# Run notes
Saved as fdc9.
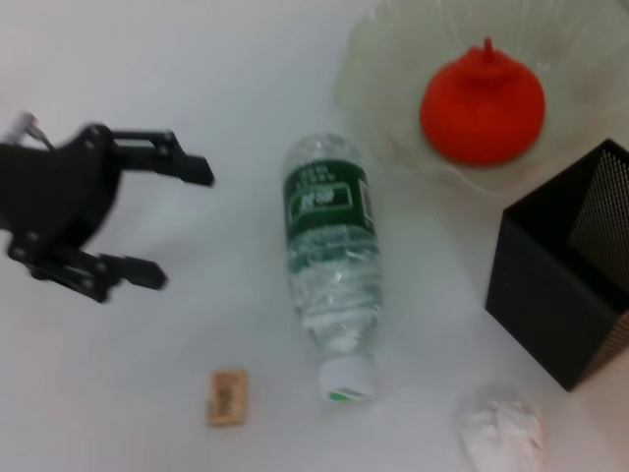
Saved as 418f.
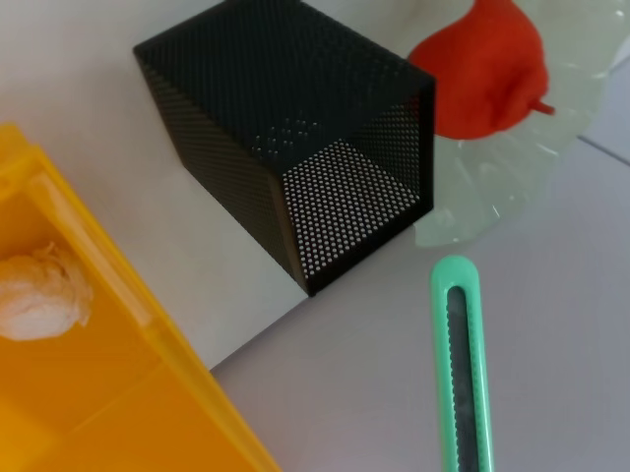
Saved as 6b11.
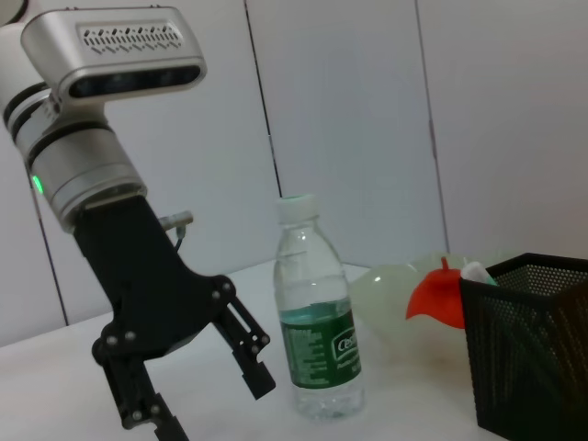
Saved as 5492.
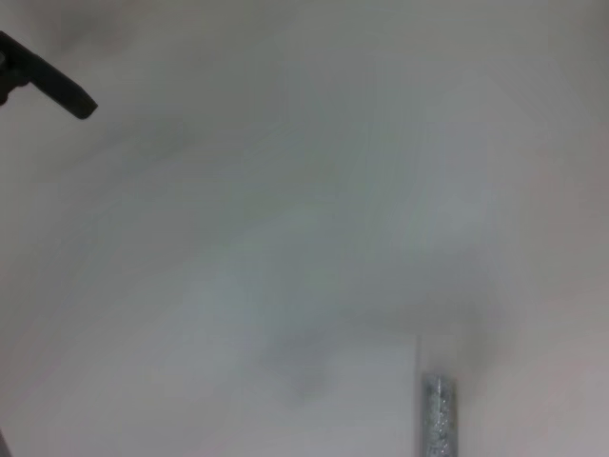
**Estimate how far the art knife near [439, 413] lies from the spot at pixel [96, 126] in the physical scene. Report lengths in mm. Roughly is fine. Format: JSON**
{"estimate_mm": 196}

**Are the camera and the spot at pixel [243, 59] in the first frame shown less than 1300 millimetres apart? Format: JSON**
{"estimate": true}

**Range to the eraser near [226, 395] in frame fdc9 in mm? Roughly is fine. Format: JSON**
{"estimate_mm": 370}

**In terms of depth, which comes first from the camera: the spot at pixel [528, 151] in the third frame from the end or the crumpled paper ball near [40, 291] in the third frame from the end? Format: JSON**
{"estimate": "crumpled paper ball near [40, 291] in the third frame from the end"}

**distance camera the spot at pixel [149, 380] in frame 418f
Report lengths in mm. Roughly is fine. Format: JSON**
{"estimate_mm": 371}

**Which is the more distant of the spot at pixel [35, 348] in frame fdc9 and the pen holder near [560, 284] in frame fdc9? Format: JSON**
{"estimate": "spot at pixel [35, 348] in frame fdc9"}

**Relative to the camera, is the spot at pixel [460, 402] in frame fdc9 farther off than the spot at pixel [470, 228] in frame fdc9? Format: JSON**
{"estimate": false}

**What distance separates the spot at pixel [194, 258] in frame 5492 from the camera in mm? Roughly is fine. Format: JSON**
{"estimate_mm": 254}

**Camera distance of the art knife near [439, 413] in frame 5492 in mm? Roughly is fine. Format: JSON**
{"estimate_mm": 236}

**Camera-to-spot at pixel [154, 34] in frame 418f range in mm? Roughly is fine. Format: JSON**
{"estimate_mm": 258}

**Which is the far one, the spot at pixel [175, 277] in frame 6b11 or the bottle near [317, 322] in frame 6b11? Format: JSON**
{"estimate": "bottle near [317, 322] in frame 6b11"}

